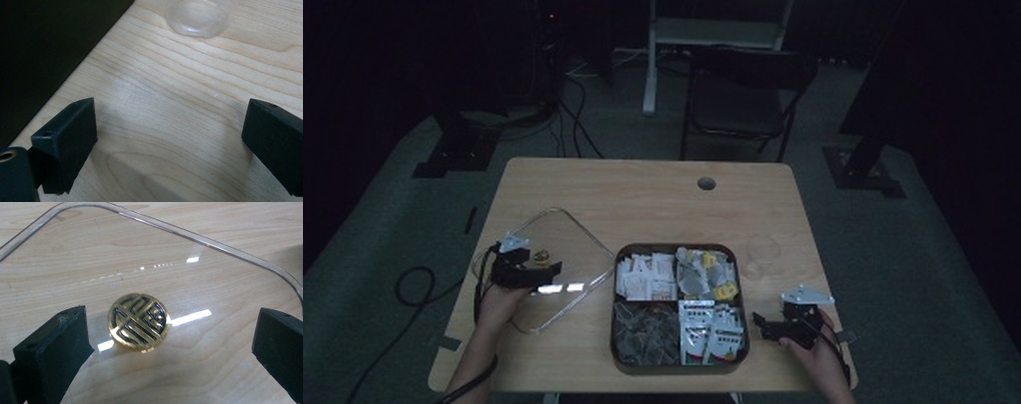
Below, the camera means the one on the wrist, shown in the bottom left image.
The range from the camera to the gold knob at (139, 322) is 10.1 cm.
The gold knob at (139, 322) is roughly 3.2 cm across.
